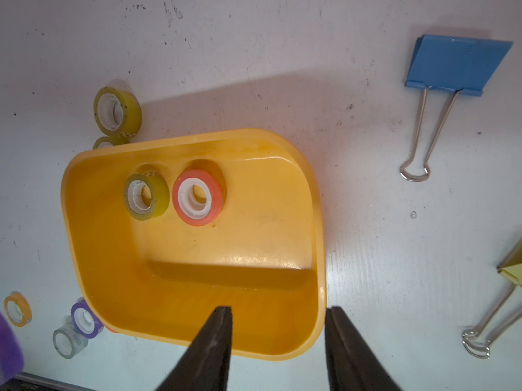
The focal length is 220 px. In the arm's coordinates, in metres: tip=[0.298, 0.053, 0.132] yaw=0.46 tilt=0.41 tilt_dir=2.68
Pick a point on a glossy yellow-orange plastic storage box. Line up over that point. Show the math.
Glossy yellow-orange plastic storage box: at (159, 269)
Spot straight below the gripper: (318, 233)
Offset right in the picture ≈ -0.194 m
Offset up in the picture ≈ -0.060 m
Picture right, in the arm's axes = (cos(yaw), sin(yaw)) = (cos(0.46), sin(0.46)) = (0.896, 0.444)
Picture up, in the arm's axes = (-sin(yaw), cos(yaw)) = (-0.444, 0.896)
Move = offset right · picture right + offset up · picture up = -0.194 · (0.896, 0.444) + (-0.060) · (-0.444, 0.896) = (-0.147, -0.140) m
Target = tip + move = (0.298, 0.053) + (-0.147, -0.140) = (0.151, -0.087) m
Distance to move = √((-0.147)² + (-0.140)²) = 0.203 m
Lined up to begin with (within 0.02 m)? 0.203 ≥ 0.02, so no
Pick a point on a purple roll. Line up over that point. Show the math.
Purple roll: at (89, 326)
Spot straight below the gripper: (318, 233)
Offset right in the picture ≈ -0.334 m
Offset up in the picture ≈ -0.165 m
Picture right, in the arm's axes = (cos(yaw), sin(yaw)) = (cos(0.46), sin(0.46)) = (0.896, 0.444)
Picture up, in the arm's axes = (-sin(yaw), cos(yaw)) = (-0.444, 0.896)
Move = offset right · picture right + offset up · picture up = -0.334 · (0.896, 0.444) + (-0.165) · (-0.444, 0.896) = (-0.226, -0.296) m
Target = tip + move = (0.298, 0.053) + (-0.226, -0.296) = (0.072, -0.243) m
Distance to move = √((-0.226)² + (-0.296)²) = 0.372 m
Lined up to begin with (within 0.02 m)? 0.372 ≥ 0.02, so no
